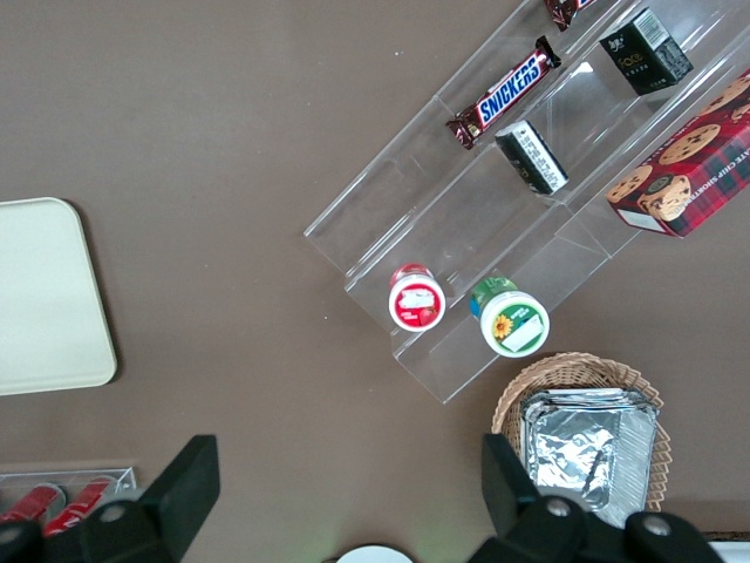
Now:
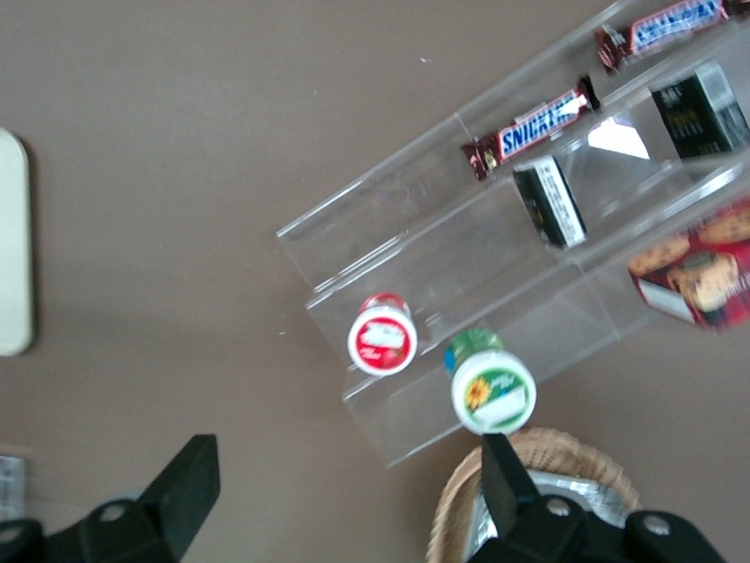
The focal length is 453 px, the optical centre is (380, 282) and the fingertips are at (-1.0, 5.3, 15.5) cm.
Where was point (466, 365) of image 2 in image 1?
[488, 307]
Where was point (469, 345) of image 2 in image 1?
[488, 291]
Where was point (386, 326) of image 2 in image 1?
[417, 291]
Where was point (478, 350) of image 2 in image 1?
[496, 293]
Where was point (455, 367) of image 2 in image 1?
[480, 311]
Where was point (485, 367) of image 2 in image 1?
[504, 306]
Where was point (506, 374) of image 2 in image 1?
[522, 307]
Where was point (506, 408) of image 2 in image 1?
[527, 333]
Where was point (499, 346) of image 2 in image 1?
[513, 286]
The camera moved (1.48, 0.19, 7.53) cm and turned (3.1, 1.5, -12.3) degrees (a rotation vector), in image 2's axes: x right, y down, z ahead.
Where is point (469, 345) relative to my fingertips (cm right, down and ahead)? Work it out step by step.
Same point in image 1: (488, 291)
Lens distortion: small
Without the rotation = (488, 291) rotated by (-3.1, -1.5, 12.3) degrees = (469, 337)
Shift in y = 337 - 345 = -8 px, too small to triangulate
Depth by eye ≈ 35.0 cm
Right of the camera = (x - centre x) · depth / focal length = (469 - 380) · 35.0 / 453 = 6.9 cm
Down from the camera = (y - centre y) · depth / focal length = (345 - 282) · 35.0 / 453 = 4.9 cm
From the fingertips = (right, down, depth) - fingertips = (6.9, 4.9, 35.0) - (-1.0, 5.3, 15.5) = (7.9, -0.4, 19.5) cm
Between the fingers? no
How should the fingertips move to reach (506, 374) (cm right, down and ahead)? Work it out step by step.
Same point in image 1: (522, 307)
Lens distortion: small, but the shift is too small to rely on once the turn is undone
Depth by eye ≈ 30.4 cm
Right of the camera = (x - centre x) · depth / focal length = (506 - 380) · 30.4 / 453 = 8.5 cm
Down from the camera = (y - centre y) · depth / focal length = (374 - 282) · 30.4 / 453 = 6.2 cm
From the fingertips = (right, down, depth) - fingertips = (8.5, 6.2, 30.4) - (-1.0, 5.3, 15.5) = (9.5, 0.9, 14.9) cm
Between the fingers? no
